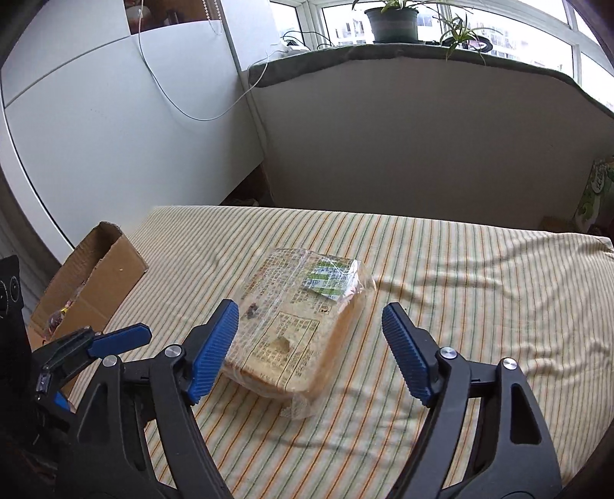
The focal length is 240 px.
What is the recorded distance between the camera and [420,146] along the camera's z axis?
1.714 feet

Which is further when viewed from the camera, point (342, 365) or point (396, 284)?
point (396, 284)

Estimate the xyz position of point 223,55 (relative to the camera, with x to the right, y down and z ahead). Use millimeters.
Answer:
(-241, -535, 486)

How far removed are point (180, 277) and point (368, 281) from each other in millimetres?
207

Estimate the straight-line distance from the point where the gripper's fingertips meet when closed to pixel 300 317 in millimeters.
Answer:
18

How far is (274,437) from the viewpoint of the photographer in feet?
0.384

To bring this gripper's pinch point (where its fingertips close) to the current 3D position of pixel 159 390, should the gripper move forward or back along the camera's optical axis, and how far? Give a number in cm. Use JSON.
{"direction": "back", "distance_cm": 8.0}

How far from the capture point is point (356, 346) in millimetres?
156

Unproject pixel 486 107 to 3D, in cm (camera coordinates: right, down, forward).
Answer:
(42.1, -32.0, 36.8)

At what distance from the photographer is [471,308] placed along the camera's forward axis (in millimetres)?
150

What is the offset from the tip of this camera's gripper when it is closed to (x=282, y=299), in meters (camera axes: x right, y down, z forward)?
(-0.019, 0.002, 0.028)

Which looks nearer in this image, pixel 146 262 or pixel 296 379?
pixel 296 379

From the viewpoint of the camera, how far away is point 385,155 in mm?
584

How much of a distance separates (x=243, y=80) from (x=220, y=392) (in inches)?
29.39

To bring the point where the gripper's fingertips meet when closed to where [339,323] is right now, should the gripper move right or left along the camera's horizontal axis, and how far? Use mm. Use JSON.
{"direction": "right", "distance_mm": 19}

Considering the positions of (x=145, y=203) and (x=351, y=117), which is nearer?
(x=145, y=203)

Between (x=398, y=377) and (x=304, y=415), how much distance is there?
68 mm

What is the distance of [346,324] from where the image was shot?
15.2 cm

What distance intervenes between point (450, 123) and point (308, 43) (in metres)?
0.889

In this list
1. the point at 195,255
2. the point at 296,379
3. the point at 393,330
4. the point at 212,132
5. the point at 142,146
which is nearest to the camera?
the point at 393,330

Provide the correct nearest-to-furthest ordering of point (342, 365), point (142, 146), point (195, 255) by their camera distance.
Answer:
point (342, 365)
point (195, 255)
point (142, 146)

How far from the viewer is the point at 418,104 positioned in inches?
17.75

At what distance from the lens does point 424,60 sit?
1.204ft

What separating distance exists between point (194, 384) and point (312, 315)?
3.57 inches

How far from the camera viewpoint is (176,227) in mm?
326

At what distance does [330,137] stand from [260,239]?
47.4 centimetres

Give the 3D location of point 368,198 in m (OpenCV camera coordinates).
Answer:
(0.187, -0.138, 0.707)
